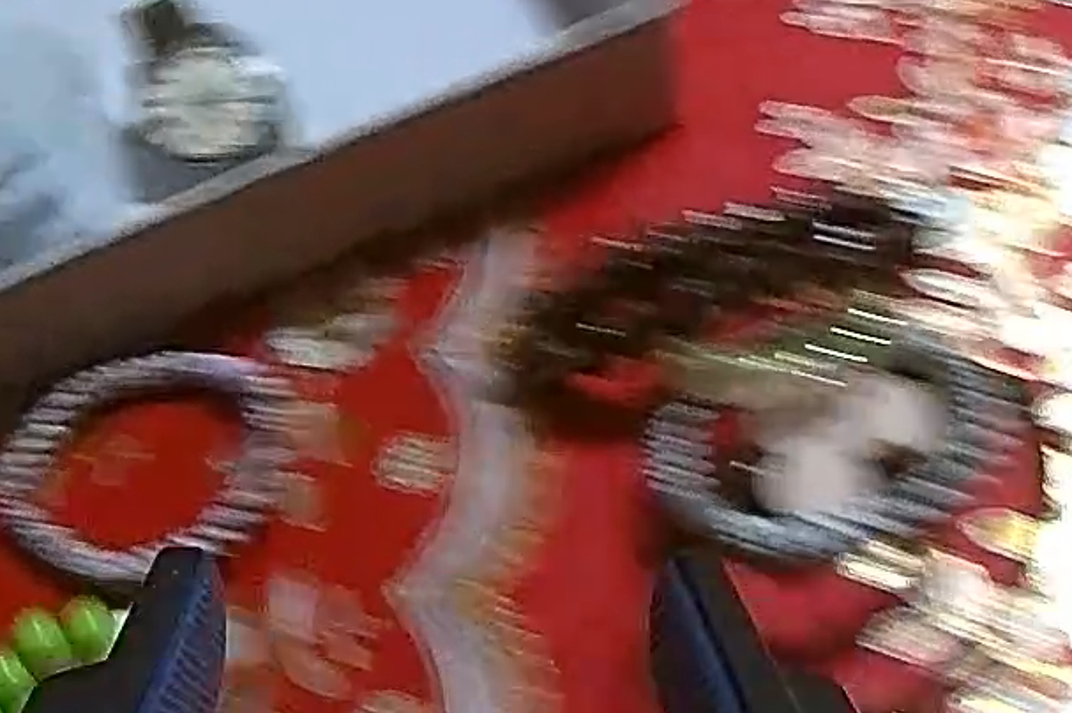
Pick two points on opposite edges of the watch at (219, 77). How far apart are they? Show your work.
Actual span ≈ 3.5 cm
Endpoints: (133, 103), (270, 62)
Span in the image = √((270 - 133)² + (103 - 62)²) = 143 px
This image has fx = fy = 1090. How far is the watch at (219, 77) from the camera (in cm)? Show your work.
Distance = focal length × actual span / span in the image = 1090 × 3.5 / 143 = 26.7 cm
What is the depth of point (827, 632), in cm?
15.9
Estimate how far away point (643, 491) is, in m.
0.18
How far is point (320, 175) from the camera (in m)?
0.22
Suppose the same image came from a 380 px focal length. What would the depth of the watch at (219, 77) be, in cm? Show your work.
Distance = focal length × actual span / span in the image = 380 × 3.5 / 143 = 9.3 cm
